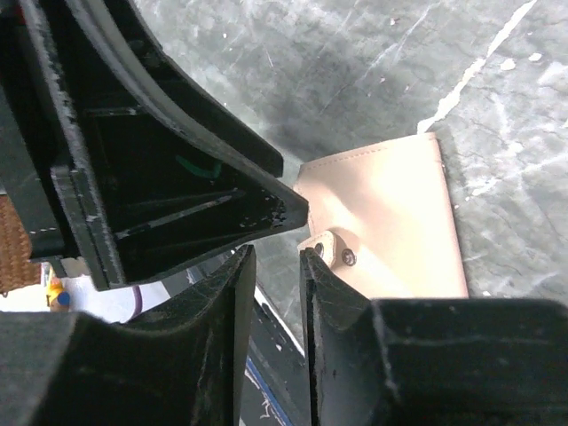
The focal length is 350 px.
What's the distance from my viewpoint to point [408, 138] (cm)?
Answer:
The depth is 15.5cm.
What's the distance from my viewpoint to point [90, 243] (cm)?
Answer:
The depth is 10.8cm.
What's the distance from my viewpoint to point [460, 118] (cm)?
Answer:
The depth is 14.6cm.
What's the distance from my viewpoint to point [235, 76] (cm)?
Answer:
The depth is 23.5cm.
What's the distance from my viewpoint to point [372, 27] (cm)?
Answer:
The depth is 16.5cm.
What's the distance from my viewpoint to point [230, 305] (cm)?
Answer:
The depth is 9.4cm.
